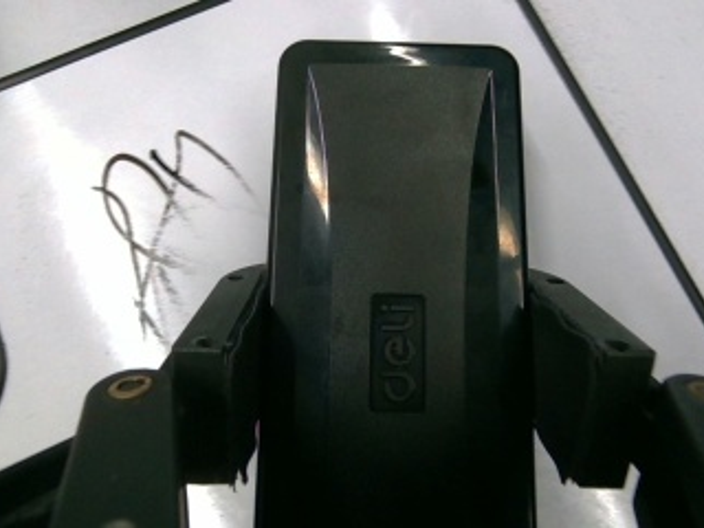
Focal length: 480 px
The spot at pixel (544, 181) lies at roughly 12.4 cm from the camera.
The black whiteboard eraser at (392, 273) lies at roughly 7.8 cm from the camera.
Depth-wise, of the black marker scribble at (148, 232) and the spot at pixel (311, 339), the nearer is the spot at pixel (311, 339).
